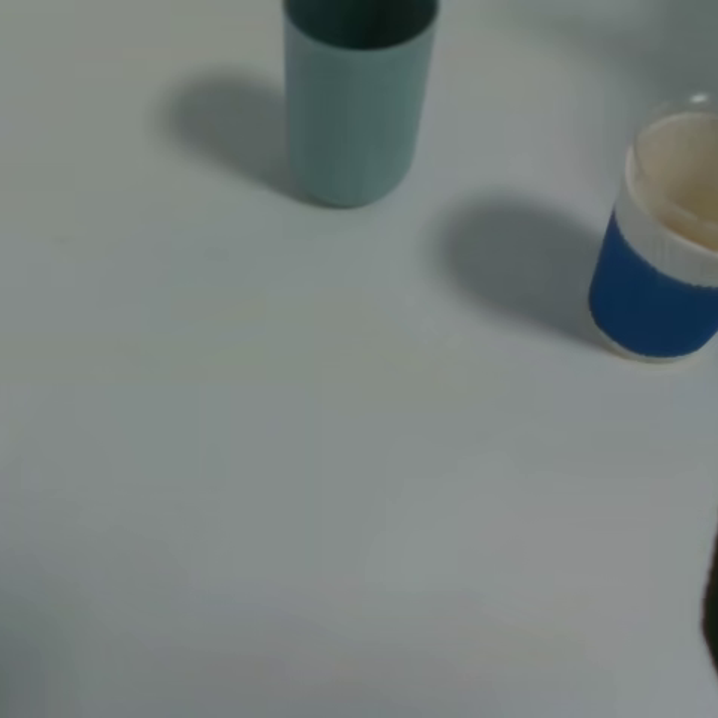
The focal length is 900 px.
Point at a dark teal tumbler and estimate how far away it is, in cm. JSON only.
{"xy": [361, 97], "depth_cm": 38.0}
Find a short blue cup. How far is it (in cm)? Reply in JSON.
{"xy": [669, 262], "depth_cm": 33.6}
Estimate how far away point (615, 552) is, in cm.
34.7
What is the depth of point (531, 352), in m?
0.397
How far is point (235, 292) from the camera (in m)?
0.419
